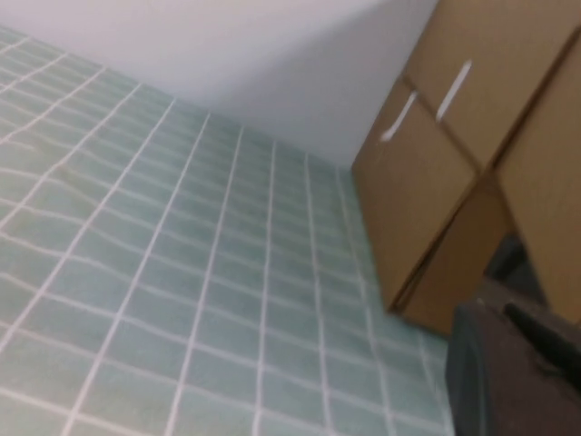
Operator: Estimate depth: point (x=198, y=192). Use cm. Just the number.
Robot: 51.4
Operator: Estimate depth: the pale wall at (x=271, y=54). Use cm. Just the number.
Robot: 67.0
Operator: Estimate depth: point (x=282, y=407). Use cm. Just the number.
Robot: 32.5
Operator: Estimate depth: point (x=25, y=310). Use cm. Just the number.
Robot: 30.3
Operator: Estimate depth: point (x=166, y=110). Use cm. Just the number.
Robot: 66.3
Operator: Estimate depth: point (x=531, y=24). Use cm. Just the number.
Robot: 42.1
